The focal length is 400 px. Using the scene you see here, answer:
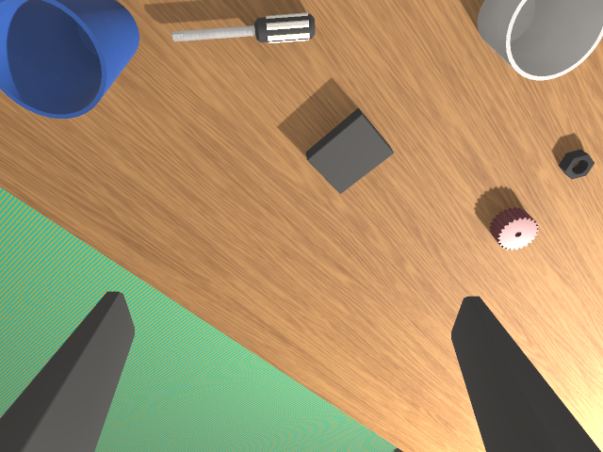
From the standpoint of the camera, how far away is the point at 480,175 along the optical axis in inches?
17.25

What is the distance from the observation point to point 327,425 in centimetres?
211.5

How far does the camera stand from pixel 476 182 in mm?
443

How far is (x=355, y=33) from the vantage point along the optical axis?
353mm

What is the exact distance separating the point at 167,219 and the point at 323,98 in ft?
0.71

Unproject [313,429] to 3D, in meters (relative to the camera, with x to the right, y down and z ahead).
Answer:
(0.062, 1.077, 2.133)

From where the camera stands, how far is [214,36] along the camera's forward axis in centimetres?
33.6

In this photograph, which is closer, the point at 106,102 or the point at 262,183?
the point at 106,102

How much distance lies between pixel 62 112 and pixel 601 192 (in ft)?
1.76

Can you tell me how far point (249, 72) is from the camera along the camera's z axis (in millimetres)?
367

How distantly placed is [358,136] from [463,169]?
0.13 metres

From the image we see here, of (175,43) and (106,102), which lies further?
(106,102)

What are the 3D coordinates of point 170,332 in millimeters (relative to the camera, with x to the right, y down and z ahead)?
(-543, 442, 1669)

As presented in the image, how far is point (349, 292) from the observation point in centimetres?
52.5

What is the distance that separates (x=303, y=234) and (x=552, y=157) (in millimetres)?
280

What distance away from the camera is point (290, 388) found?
1922 mm

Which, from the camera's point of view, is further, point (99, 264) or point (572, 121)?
point (99, 264)
